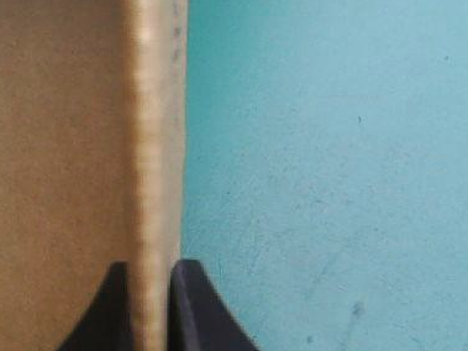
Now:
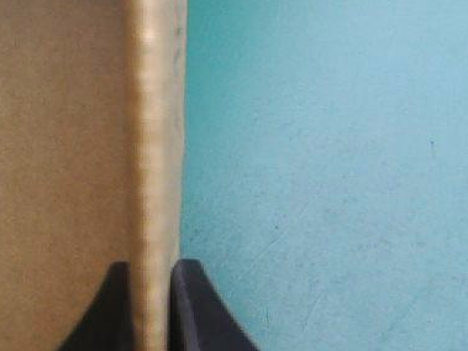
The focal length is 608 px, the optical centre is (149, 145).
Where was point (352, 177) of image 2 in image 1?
[292, 149]
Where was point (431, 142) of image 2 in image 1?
[359, 118]
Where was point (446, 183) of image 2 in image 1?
[371, 151]
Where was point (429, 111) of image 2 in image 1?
[357, 92]
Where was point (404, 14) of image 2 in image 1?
[338, 11]
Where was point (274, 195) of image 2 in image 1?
[226, 166]
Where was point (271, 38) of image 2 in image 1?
[224, 35]
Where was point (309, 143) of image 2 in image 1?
[256, 122]
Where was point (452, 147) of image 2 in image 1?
[377, 121]
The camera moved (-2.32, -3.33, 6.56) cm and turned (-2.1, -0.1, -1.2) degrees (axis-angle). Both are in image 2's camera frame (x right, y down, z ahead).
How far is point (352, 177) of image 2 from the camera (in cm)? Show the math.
Same point in image 1: (292, 149)
Lens distortion: small
Without the rotation = (292, 149) rotated by (2.1, 0.1, 1.2) degrees = (293, 130)
Shift in x = 293 − 352 = -59 px
Pixels from centre = 293 − 149 = 144 px
Depth = (focal length × move right − pixels from centre × move ahead) / shift = (608 × (-2.32) − 144 × 6.56) / (-59) = (-1410.56 − 944.64) / (-59) = -2355.2 / (-59) = 39.9 cm
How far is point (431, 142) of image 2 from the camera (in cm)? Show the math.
Same point in image 1: (359, 118)
Lens distortion: small
Without the rotation = (359, 118) rotated by (2.1, 0.1, 1.2) degrees = (361, 100)
Shift in x = 361 − 431 = -70 px
Pixels from centre = 361 − 149 = 212 px
Depth = (focal length × move right − pixels from centre × move ahead) / shift = (608 × (-2.32) − 212 × 6.56) / (-70) = (-1410.56 − 1390.72) / (-70) = -2801.28 / (-70) = 40.0 cm
